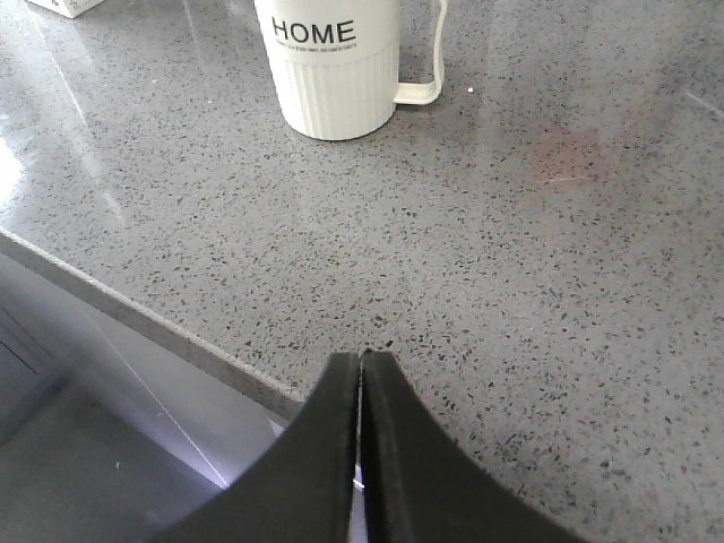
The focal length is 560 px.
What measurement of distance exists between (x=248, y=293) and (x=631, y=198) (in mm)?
212

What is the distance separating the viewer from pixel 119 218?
0.324m

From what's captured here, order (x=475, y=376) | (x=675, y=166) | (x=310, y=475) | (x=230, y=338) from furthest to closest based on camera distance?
1. (x=675, y=166)
2. (x=230, y=338)
3. (x=475, y=376)
4. (x=310, y=475)

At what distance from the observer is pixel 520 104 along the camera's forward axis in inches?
14.29

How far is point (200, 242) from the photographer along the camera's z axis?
0.308 m

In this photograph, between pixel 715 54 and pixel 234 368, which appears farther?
pixel 715 54

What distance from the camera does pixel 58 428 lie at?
118.2 cm

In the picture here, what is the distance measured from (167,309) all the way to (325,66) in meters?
0.155

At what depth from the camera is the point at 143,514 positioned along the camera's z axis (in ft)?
3.525

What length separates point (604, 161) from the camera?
32.5 cm

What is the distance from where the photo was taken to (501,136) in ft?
1.133

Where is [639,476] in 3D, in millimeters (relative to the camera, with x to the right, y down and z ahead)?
(107, 83, 214)

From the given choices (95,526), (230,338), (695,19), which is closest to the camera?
(230,338)

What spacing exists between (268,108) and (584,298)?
9.28 inches

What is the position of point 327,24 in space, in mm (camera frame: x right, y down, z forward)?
(-16, -120, 287)

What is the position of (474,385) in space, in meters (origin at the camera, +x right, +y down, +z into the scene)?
(0.050, 0.055, 0.242)

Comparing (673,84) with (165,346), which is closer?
(165,346)

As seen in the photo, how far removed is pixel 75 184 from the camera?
34.5cm

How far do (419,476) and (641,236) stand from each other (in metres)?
0.261

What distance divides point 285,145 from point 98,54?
0.630ft

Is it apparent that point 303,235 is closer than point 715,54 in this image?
Yes

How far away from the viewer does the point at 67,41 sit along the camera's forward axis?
0.449m

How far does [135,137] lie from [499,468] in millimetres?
298
